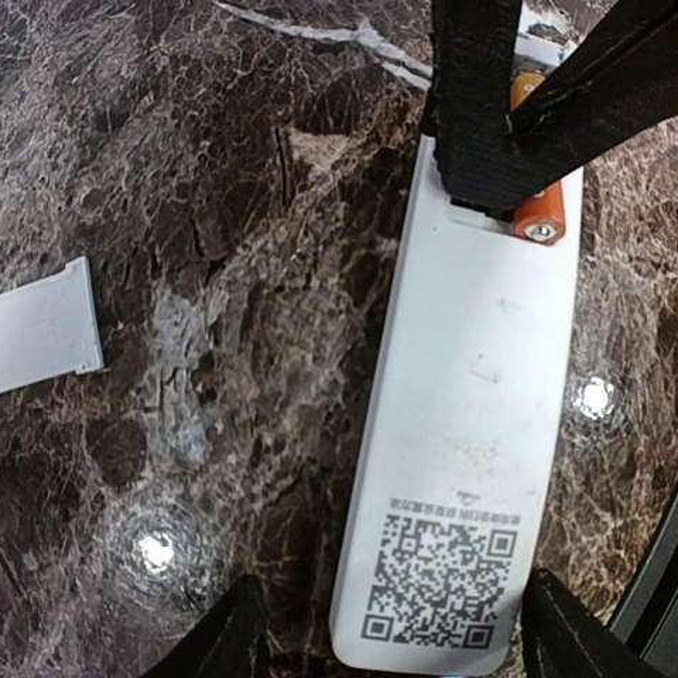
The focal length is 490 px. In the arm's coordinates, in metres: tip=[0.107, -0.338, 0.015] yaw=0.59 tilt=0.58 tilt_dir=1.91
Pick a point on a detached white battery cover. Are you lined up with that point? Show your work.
Detached white battery cover: at (16, 339)
Going straight down, the gripper lands at: (396, 598)
Gap right in the picture ≈ -0.091 m
Gap up in the picture ≈ 0.055 m
Picture right, in the arm's axes = (cos(yaw), sin(yaw)) = (cos(0.59), sin(0.59)) = (0.831, 0.556)
Picture up, in the arm's axes = (-sin(yaw), cos(yaw)) = (-0.556, 0.831)
Move = gap right · picture right + gap up · picture up = -0.091 · (0.831, 0.556) + 0.055 · (-0.556, 0.831) = (-0.106, -0.005) m
Goal = tip + move = (0.107, -0.338) + (-0.106, -0.005) = (0.001, -0.343) m
Distance to move = √((-0.106)² + (-0.005)²) = 0.106 m
Lined up (within 0.02 m)? 0.106 ≥ 0.02, so no
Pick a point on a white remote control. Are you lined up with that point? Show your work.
White remote control: at (476, 424)
Going straight down, the gripper lands at: (396, 598)
Gap right in the picture ≈ 0.012 m
Gap up in the picture ≈ 0.038 m
Picture right, in the arm's axes = (cos(yaw), sin(yaw)) = (cos(0.59), sin(0.59)) = (0.831, 0.556)
Picture up, in the arm's axes = (-sin(yaw), cos(yaw)) = (-0.556, 0.831)
Move = gap right · picture right + gap up · picture up = 0.012 · (0.831, 0.556) + 0.038 · (-0.556, 0.831) = (-0.011, 0.038) m
Goal = tip + move = (0.107, -0.338) + (-0.011, 0.038) = (0.096, -0.300) m
Distance to move = √((-0.011)² + 0.038²) = 0.040 m
Lined up (within 0.02 m)? 0.040 ≥ 0.02, so no
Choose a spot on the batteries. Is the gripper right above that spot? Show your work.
Batteries: at (541, 212)
Going straight down, the gripper lands at: (396, 598)
Gap right in the picture ≈ 0.027 m
Gap up in the picture ≈ 0.077 m
Picture right, in the arm's axes = (cos(yaw), sin(yaw)) = (cos(0.59), sin(0.59)) = (0.831, 0.556)
Picture up, in the arm's axes = (-sin(yaw), cos(yaw)) = (-0.556, 0.831)
Move = gap right · picture right + gap up · picture up = 0.027 · (0.831, 0.556) + 0.077 · (-0.556, 0.831) = (-0.020, 0.079) m
Goal = tip + move = (0.107, -0.338) + (-0.020, 0.079) = (0.087, -0.259) m
Distance to move = √((-0.020)² + 0.079²) = 0.081 m
Lined up (within 0.02 m)? 0.081 ≥ 0.02, so no
